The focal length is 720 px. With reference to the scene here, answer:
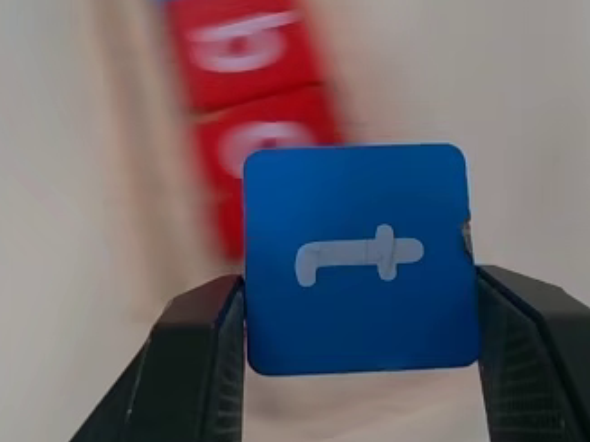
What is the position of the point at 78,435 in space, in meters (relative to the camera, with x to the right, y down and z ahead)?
(-0.021, 0.021, 0.069)

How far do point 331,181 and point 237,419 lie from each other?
36 mm

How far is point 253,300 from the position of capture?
0.319 ft

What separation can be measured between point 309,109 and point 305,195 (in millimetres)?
53

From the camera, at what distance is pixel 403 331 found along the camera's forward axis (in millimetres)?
94

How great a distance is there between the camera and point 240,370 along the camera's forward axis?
0.294ft

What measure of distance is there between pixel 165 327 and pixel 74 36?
4.75 inches

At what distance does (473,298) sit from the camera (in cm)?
9.5

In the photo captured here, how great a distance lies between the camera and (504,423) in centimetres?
8.4

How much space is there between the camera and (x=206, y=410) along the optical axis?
0.067 metres

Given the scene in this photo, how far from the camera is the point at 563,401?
66 millimetres

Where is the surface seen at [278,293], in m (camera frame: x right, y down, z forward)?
(-0.002, 0.010, 0.097)

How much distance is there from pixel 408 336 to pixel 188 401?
0.120ft

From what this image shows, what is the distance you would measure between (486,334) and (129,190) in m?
0.095

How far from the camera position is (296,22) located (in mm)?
158

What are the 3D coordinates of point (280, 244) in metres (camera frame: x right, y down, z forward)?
(-0.002, 0.003, 0.099)

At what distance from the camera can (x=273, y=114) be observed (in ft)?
0.493

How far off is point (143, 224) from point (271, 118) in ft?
0.119
